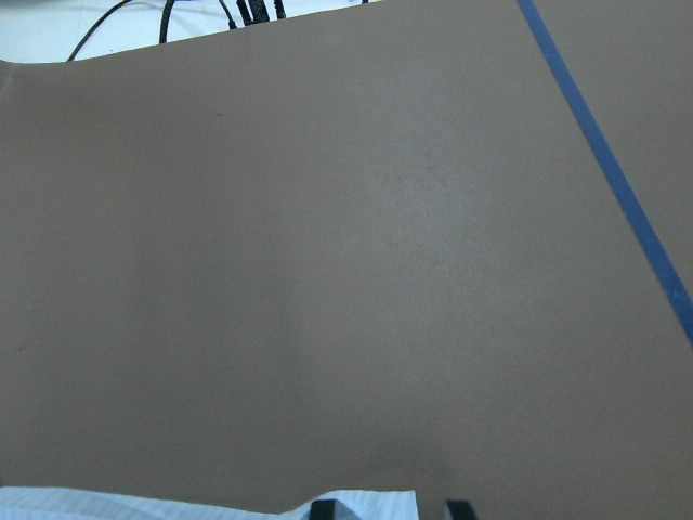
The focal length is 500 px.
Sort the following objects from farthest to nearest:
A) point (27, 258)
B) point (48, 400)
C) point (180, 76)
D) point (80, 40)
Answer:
point (80, 40), point (180, 76), point (27, 258), point (48, 400)

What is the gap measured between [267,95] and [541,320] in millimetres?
216

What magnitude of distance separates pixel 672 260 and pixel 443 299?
115 mm

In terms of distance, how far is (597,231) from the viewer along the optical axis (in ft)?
0.848

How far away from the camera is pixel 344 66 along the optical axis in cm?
33.2

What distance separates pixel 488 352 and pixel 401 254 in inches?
2.61

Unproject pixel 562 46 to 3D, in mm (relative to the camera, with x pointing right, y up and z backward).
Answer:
(138, 137, -322)

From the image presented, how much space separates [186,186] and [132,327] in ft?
0.290

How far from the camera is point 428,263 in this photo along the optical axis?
0.258 metres

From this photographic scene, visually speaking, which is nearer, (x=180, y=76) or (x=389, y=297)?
(x=389, y=297)

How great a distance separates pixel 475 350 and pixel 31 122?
31.6 cm

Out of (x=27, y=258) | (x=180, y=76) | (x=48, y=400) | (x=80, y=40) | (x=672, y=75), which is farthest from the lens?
(x=80, y=40)

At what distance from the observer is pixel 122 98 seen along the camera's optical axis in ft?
1.099

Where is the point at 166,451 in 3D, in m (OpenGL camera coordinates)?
(-0.082, -0.087, -0.226)

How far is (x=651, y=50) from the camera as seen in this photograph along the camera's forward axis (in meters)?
0.314

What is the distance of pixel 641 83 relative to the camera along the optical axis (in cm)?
30.2

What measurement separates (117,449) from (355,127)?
0.215m

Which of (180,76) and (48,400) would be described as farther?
(180,76)

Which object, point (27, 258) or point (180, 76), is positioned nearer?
point (27, 258)

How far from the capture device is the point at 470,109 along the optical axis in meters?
0.305

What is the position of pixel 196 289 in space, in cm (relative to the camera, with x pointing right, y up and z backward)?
(-8.0, -1.7, -26.3)

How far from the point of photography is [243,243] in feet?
0.901

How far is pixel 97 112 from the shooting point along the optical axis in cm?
33.1
